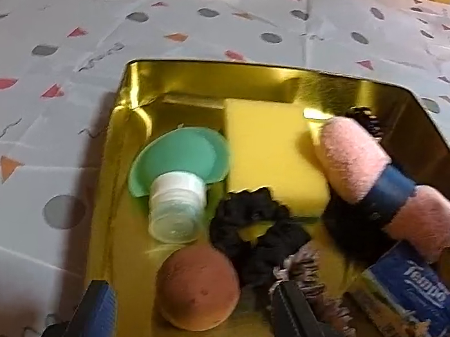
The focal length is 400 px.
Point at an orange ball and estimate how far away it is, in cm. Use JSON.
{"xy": [197, 287], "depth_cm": 18.8}
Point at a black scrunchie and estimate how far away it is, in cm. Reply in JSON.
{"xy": [257, 236], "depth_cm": 23.5}
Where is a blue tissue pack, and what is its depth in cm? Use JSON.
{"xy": [410, 306], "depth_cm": 20.7}
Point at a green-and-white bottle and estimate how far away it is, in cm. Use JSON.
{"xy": [178, 177], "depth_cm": 25.5}
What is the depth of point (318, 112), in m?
0.37
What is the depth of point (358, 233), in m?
0.27
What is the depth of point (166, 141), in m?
0.28
